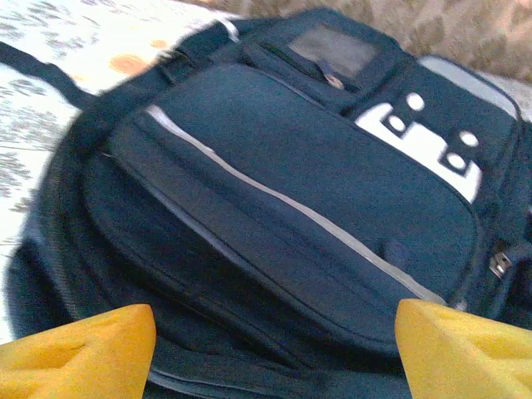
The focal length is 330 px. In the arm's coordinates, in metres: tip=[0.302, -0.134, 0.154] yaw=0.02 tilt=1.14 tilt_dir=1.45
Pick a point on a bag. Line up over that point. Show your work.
Bag: pixel (296, 176)
Spot straight below the gripper: (233, 362)
Offset right in the image ≈ 0.036 m
Offset up in the image ≈ 0.117 m
Image right, in the arm's axes = (cos(yaw), sin(yaw)) = (cos(0.02), sin(0.02)) = (1.000, 0.020)
Image up, in the arm's axes = (-sin(yaw), cos(yaw)) = (-0.020, 1.000)
Move = offset right × image right + offset up × image up = 0.036 × (1.000, 0.020) + 0.117 × (-0.020, 1.000) = (0.034, 0.118) m
Goal = tip + move = (0.302, -0.134) + (0.034, 0.118) = (0.336, -0.016) m
Distance to move = √(0.034² + 0.118²) = 0.123 m
Lined up already (within 0.02 m)? 0.123 ≥ 0.02, so no
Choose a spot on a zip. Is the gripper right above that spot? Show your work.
Zip: pixel (154, 111)
Spot straight below the gripper: (233, 362)
Offset right in the image ≈ -0.066 m
Offset up in the image ≈ 0.158 m
Image right, in the arm's axes = (cos(yaw), sin(yaw)) = (cos(0.02), sin(0.02)) = (1.000, 0.020)
Image up, in the arm's axes = (-sin(yaw), cos(yaw)) = (-0.020, 1.000)
Move = offset right × image right + offset up × image up = -0.066 × (1.000, 0.020) + 0.158 × (-0.020, 1.000) = (-0.069, 0.157) m
Goal = tip + move = (0.302, -0.134) + (-0.069, 0.157) = (0.233, 0.023) m
Distance to move = √((-0.069)² + 0.157²) = 0.171 m
Lined up (within 0.02 m)? 0.171 ≥ 0.02, so no
